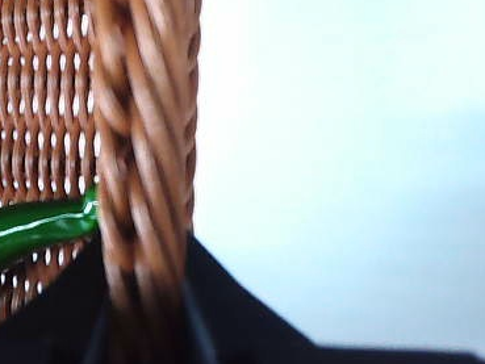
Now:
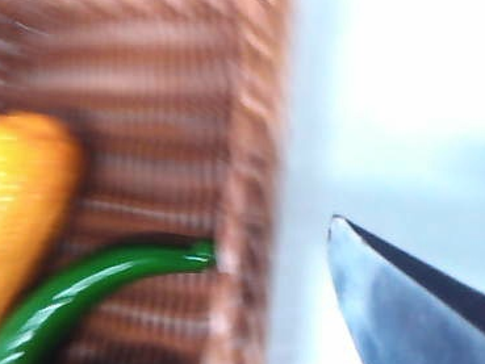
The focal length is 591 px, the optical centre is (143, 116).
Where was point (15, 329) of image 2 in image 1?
on the gripper
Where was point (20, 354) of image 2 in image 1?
on the gripper
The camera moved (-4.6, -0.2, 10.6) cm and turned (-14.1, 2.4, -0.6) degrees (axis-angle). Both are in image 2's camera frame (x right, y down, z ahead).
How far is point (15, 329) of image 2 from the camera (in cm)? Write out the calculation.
Match in image 1: it moves with the camera, so can't triangulate
Depth ≈ 8.3 cm
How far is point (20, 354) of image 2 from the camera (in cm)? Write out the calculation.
Match in image 1: it moves with the camera, so can't triangulate
Depth ≈ 5.7 cm
